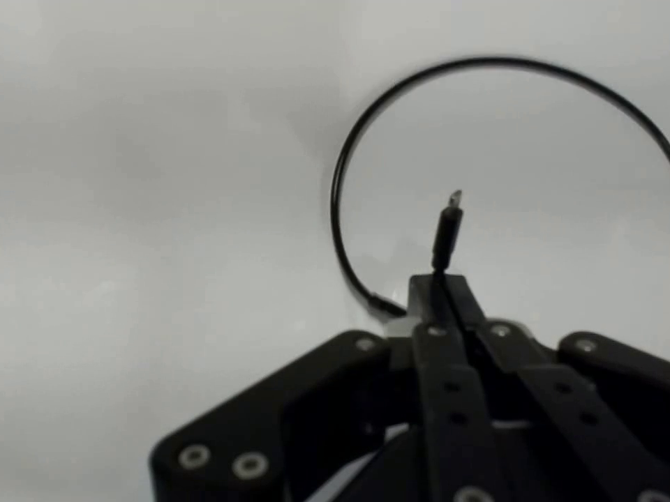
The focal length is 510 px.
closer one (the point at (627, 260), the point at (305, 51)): the point at (305, 51)
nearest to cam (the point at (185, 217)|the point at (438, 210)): the point at (185, 217)
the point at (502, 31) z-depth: 26.1 centimeters
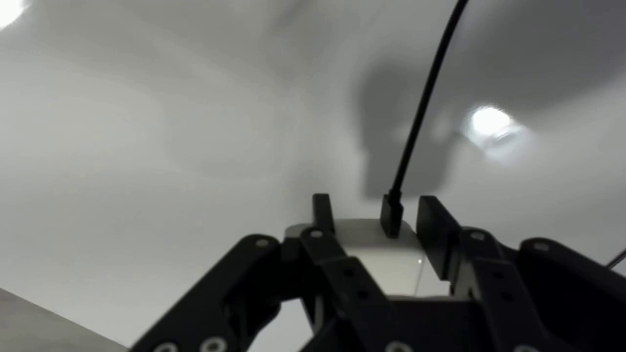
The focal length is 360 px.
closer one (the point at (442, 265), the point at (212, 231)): the point at (442, 265)
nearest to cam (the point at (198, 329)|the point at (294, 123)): the point at (198, 329)
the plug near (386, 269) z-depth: 15.9 centimeters
